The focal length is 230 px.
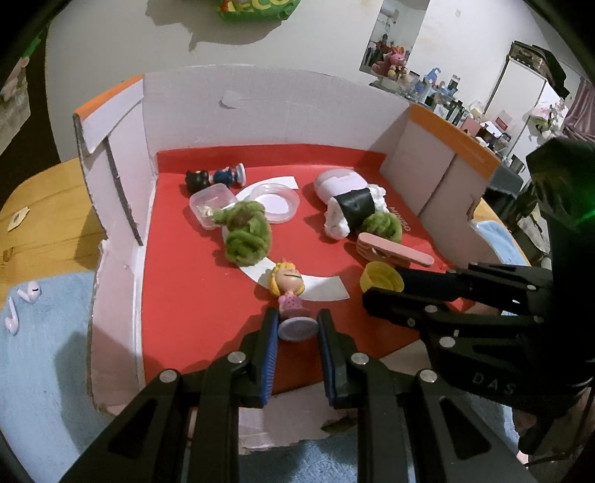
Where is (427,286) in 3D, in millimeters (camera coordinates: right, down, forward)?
(89, 20, 138)

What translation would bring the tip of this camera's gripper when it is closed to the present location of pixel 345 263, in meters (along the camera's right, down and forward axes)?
(0.035, -0.030, 0.037)

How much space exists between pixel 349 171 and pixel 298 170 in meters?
0.055

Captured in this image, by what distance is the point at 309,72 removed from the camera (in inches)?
6.30

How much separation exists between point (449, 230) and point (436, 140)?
0.313 ft

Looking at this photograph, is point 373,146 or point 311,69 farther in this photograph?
point 311,69

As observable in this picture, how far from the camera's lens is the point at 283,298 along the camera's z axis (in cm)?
12.5

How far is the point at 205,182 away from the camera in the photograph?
0.561ft

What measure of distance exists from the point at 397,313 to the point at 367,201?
10.0 centimetres

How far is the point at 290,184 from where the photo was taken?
217 millimetres

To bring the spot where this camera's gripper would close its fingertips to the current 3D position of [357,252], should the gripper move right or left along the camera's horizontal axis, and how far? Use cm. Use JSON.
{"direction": "right", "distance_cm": 4.7}

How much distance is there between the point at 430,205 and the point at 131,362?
28.8 cm

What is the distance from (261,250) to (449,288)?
126 mm

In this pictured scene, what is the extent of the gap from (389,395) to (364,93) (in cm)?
25.1

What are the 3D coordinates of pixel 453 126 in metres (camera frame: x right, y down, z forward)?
(0.152, -0.128, 0.156)

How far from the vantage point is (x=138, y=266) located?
0.131 metres

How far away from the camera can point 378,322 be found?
0.458 ft

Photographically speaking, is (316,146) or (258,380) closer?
(258,380)

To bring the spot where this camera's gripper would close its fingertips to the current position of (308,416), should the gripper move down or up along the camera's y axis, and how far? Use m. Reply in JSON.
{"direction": "down", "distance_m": 0.050}

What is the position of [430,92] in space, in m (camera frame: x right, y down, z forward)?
(0.756, -0.944, 0.882)

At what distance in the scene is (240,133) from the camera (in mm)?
191

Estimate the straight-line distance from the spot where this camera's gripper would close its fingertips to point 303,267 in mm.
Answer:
40

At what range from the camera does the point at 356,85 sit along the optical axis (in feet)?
0.578

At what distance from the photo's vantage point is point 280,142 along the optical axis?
0.211 metres

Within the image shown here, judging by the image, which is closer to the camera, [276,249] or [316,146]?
[276,249]

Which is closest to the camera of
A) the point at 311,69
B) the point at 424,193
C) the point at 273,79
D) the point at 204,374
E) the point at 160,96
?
the point at 204,374

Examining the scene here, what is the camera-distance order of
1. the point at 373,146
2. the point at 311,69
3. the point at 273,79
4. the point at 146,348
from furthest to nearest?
1. the point at 311,69
2. the point at 373,146
3. the point at 273,79
4. the point at 146,348
